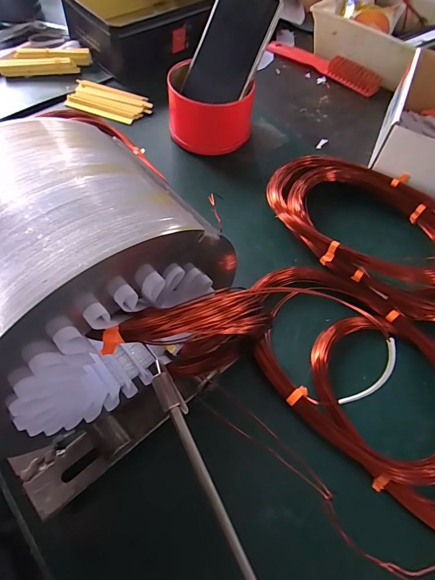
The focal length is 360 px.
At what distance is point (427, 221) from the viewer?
0.385 m

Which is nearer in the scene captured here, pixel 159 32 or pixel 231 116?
pixel 231 116

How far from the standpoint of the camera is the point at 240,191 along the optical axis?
0.426 meters

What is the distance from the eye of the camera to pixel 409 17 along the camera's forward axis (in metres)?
0.590

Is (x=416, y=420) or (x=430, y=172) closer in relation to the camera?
(x=416, y=420)

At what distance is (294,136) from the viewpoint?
476 mm

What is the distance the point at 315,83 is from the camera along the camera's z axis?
0.548 m

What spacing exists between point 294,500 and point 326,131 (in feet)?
1.463

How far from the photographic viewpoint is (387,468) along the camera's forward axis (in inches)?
10.37

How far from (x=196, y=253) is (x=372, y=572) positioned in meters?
0.244

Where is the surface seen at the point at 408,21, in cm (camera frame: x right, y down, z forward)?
(31.9, -44.7, 59.3)

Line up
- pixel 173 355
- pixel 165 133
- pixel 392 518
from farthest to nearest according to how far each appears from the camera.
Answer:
pixel 165 133, pixel 392 518, pixel 173 355

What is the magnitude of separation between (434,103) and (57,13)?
24.12 inches

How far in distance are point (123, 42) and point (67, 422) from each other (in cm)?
50.1

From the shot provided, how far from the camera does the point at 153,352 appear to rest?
0.737 feet

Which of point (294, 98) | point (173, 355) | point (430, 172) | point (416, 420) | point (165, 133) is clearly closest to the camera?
point (173, 355)

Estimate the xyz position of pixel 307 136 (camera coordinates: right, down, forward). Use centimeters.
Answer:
(12.2, -20.7, 48.1)

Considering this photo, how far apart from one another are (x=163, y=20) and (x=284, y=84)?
0.195 meters

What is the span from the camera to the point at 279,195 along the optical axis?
15.57 inches

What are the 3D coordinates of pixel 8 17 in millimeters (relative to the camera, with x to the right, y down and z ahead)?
(-323, -423, 551)

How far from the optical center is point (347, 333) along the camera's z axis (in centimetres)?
32.7

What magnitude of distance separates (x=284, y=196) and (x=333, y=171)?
0.061 metres

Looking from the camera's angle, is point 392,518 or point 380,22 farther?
point 380,22
